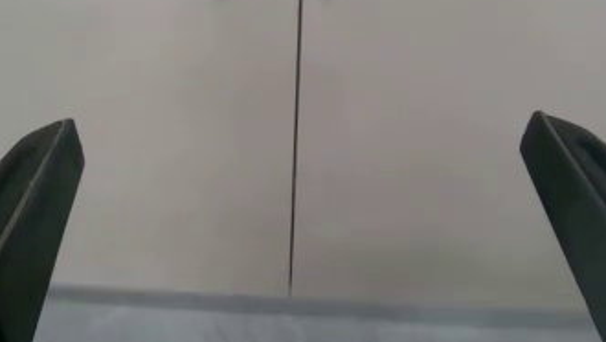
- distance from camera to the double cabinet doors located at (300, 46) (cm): 49.5
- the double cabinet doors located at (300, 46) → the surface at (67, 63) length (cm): 19.9
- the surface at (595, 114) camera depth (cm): 54.6
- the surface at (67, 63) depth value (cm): 49.7
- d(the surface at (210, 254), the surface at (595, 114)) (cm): 41.8
